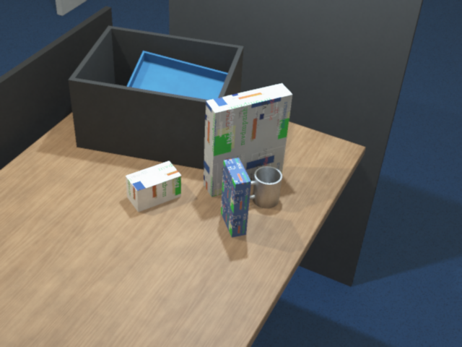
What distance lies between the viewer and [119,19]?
4.334 metres

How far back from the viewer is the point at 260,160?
69.34 inches

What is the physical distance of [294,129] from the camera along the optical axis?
6.590ft

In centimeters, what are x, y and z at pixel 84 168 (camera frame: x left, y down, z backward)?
(39.1, -1.4, -182.7)

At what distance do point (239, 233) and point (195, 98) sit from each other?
1.167ft

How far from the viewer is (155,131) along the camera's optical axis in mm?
1798

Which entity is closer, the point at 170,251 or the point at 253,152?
the point at 170,251

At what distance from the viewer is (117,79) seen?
2074mm

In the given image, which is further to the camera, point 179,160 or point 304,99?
point 304,99

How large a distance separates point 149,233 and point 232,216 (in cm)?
20.7

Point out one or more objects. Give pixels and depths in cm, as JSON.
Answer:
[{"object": "mug", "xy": [266, 191], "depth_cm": 170.4}]

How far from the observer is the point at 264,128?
5.563 feet

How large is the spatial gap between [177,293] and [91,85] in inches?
23.35

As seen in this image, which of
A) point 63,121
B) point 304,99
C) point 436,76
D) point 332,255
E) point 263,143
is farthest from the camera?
point 436,76

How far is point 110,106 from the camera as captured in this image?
1777mm

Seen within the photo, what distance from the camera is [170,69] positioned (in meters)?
1.977

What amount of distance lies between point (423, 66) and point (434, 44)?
0.308 m

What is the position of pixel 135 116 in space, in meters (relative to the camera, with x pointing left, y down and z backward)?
(0.249, -0.150, -1.779)
